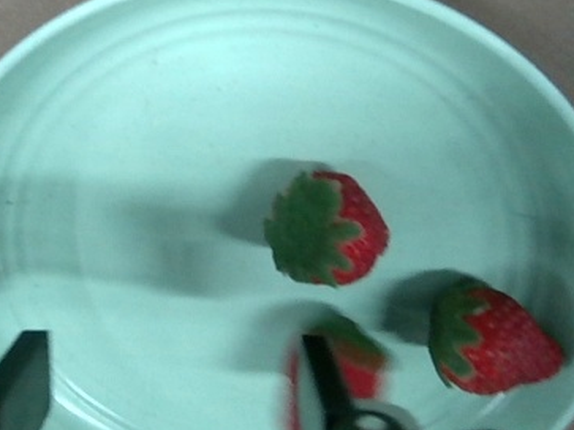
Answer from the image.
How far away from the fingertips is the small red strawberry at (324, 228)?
Estimated at 5.8 cm.
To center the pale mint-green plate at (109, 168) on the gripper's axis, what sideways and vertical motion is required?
Move 2.0 cm to the left and 5.5 cm up.
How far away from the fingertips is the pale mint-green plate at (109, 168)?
Estimated at 6.4 cm.
